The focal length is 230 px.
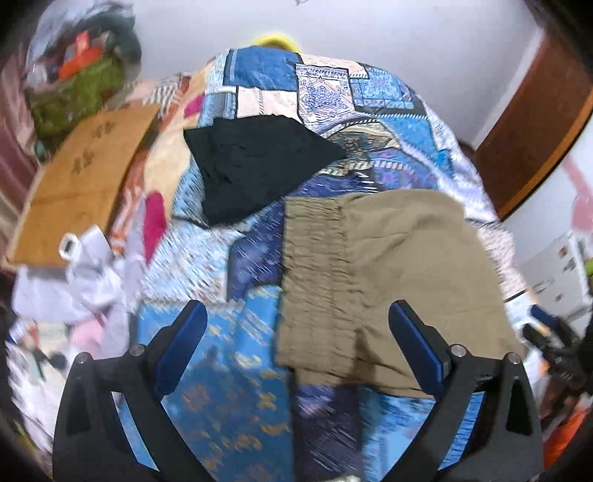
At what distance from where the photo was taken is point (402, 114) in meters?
0.54

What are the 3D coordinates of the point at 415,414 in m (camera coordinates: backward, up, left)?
(-0.119, -0.135, -0.091)

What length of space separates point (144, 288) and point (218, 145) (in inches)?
11.31

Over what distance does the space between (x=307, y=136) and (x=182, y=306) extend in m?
0.38

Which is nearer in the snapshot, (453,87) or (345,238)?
(345,238)

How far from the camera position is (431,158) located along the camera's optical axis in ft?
1.32

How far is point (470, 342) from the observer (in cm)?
14.8

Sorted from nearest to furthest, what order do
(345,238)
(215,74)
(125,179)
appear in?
(345,238)
(125,179)
(215,74)

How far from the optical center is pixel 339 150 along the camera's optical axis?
378mm

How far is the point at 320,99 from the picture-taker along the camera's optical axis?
0.54 m

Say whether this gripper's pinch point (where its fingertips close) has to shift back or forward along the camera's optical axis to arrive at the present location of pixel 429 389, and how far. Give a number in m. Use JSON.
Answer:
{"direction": "back", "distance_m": 0.071}

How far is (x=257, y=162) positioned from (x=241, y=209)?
0.361 feet

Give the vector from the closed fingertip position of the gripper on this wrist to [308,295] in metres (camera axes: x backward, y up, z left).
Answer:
(-0.048, -0.010, -0.009)

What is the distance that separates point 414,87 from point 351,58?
0.58 meters

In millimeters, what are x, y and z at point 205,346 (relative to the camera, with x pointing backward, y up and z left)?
(-198, -108, 93)

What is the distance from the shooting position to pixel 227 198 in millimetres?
328

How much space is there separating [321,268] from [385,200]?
0.11 m

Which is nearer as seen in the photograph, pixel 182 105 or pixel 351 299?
pixel 351 299

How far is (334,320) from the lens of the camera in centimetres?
16.1

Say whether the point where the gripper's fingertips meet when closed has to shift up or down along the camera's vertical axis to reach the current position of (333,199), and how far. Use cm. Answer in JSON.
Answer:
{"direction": "up", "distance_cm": 7.9}

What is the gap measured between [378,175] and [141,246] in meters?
0.36

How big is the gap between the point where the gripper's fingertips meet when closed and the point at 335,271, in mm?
68

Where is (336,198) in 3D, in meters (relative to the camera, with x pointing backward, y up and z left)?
(-0.247, 0.045, -0.043)

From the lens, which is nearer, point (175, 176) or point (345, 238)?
point (345, 238)

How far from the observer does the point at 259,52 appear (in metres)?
0.51

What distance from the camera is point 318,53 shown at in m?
1.07

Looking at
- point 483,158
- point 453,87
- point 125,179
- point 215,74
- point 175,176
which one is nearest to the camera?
point 175,176
